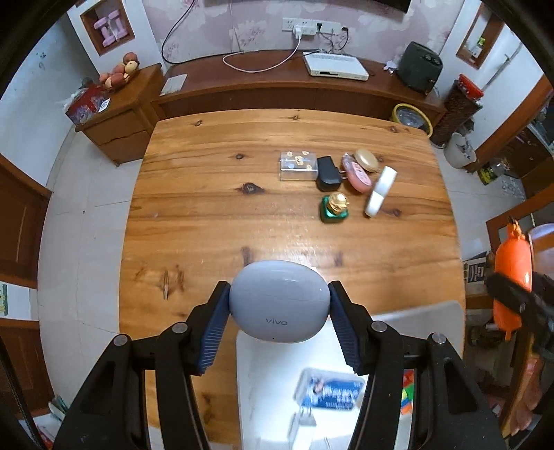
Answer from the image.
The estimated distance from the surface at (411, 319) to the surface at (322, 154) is 30.5 centimeters.
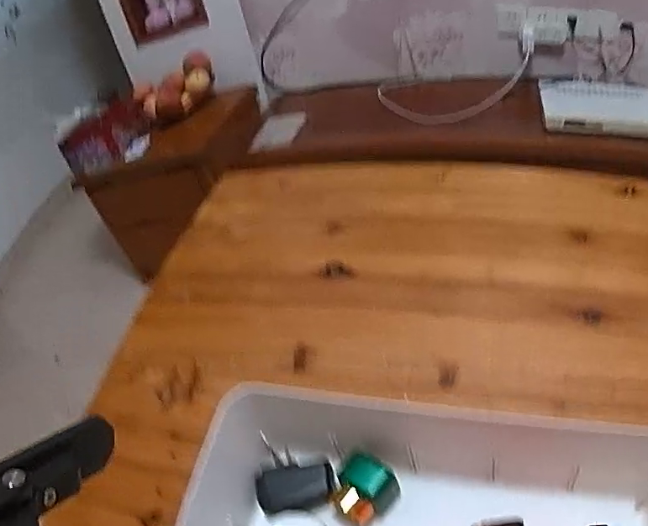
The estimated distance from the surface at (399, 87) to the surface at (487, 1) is 37.1 centimeters.
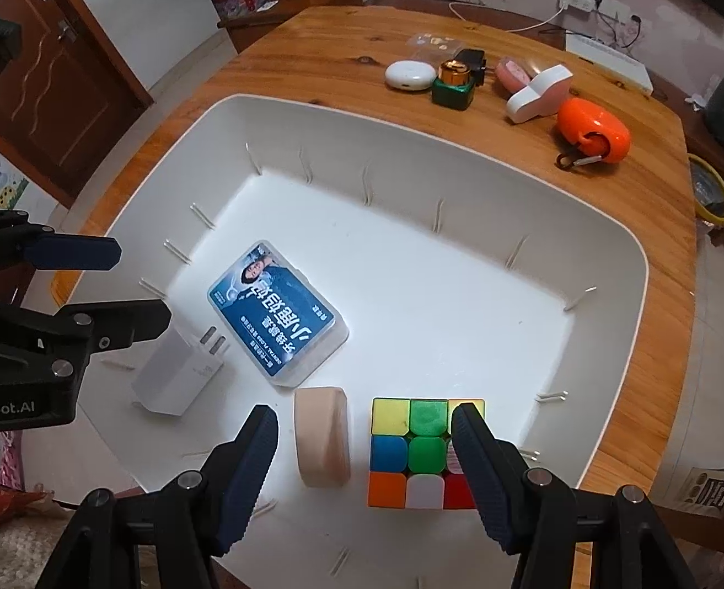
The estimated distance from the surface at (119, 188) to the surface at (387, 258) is 36.1 centimeters.
